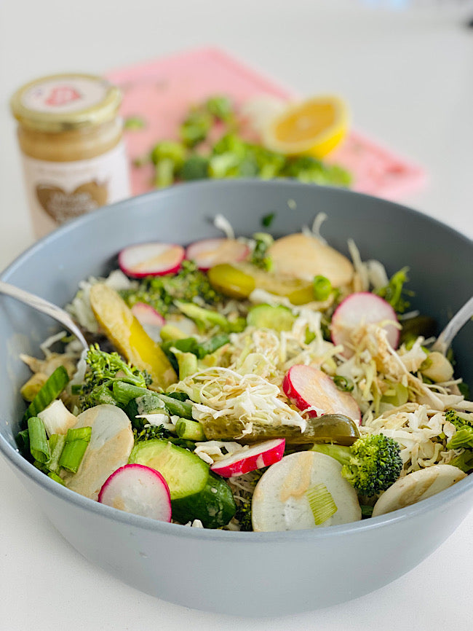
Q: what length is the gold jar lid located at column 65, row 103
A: 6.8 centimeters
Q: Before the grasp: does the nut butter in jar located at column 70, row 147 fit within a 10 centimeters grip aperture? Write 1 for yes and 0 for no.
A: 1
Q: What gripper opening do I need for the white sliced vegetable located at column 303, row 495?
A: 4.7 centimeters
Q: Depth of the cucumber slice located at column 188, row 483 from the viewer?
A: 50.5 centimeters
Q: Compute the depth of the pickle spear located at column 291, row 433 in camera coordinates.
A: 51.9 centimeters
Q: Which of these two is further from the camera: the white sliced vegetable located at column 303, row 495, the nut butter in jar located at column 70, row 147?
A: the nut butter in jar
